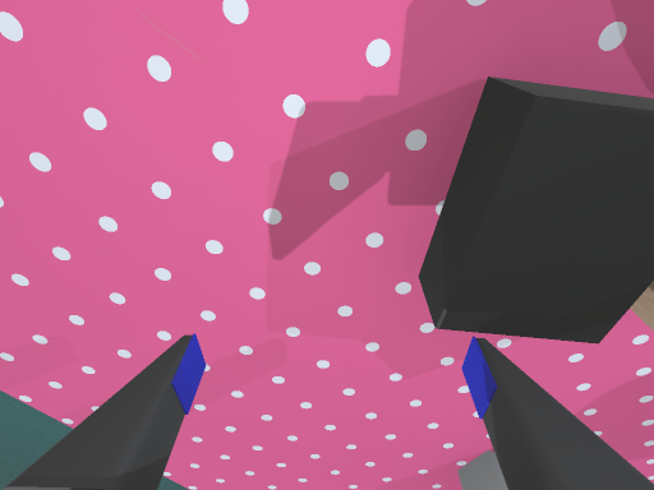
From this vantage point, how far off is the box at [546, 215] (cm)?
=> Roughly 8.2 centimetres from the viewpoint.
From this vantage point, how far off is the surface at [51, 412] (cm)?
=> Roughly 18.9 centimetres from the viewpoint.
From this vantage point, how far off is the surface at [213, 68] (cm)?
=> Roughly 8.9 centimetres from the viewpoint.
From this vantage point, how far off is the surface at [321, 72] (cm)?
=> Roughly 8.9 centimetres from the viewpoint.
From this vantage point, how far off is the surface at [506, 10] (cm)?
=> Roughly 8.1 centimetres from the viewpoint.
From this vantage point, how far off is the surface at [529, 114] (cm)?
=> Roughly 6.9 centimetres from the viewpoint.
